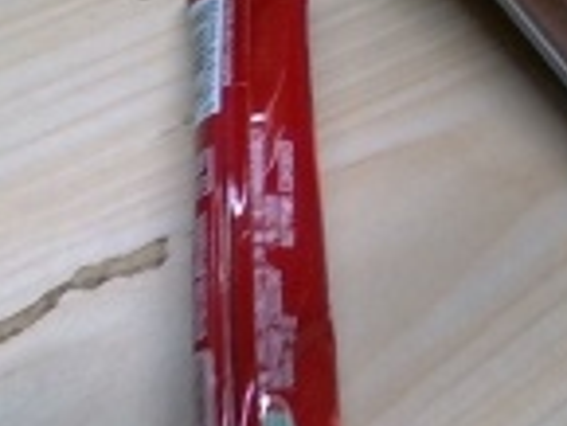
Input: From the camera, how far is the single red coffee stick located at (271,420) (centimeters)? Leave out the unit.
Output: 12
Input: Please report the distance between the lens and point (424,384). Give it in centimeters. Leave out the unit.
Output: 14
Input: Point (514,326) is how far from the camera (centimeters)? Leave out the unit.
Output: 14
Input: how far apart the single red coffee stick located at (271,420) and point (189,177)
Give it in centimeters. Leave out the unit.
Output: 5
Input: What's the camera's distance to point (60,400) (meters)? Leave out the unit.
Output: 0.13
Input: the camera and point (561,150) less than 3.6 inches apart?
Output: no
